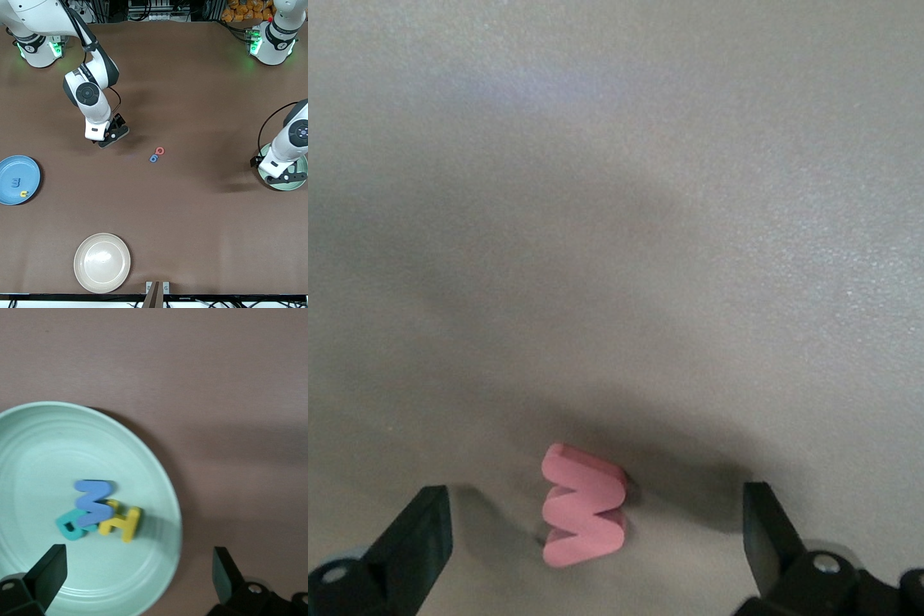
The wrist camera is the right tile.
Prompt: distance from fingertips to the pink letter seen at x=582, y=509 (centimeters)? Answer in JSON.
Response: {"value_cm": 2.1}

